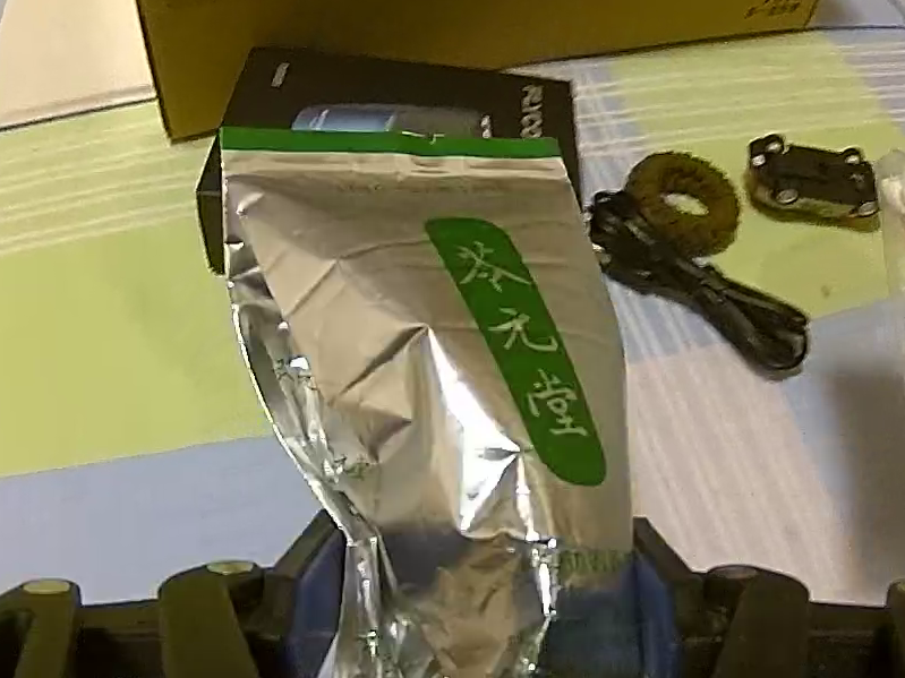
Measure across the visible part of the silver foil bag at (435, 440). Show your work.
Real size ≈ 5.7 cm
Endpoints: (289, 450), (624, 429)
Size in pixels = √((624 - 289)² + (450 - 429)²) = 336 px
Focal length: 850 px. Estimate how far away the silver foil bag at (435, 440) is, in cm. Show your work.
Depth = focal length × real size / size in pixels = 850 × 5.7 / 336 = 14.4 cm
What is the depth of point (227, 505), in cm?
25.2
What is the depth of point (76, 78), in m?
0.344
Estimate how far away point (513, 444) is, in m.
0.129
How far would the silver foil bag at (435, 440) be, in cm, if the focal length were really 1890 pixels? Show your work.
Depth = focal length × real size / size in pixels = 1890 × 5.7 / 336 = 32.1 cm
